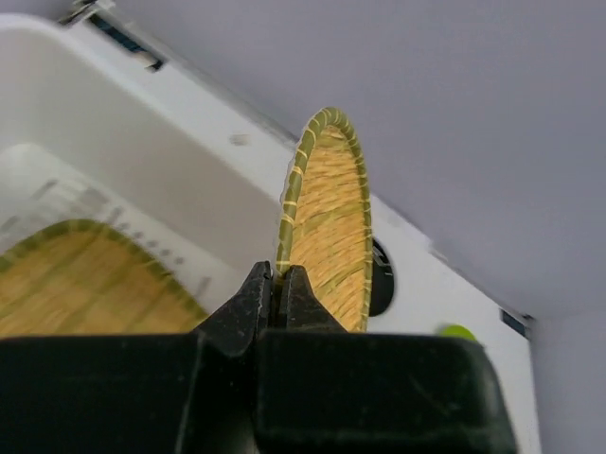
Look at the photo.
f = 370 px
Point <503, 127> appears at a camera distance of 56.6 cm.
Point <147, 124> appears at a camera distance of 33.9 cm.
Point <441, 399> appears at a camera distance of 3.1 cm.
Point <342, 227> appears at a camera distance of 22.7 cm.
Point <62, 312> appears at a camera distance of 32.3 cm.
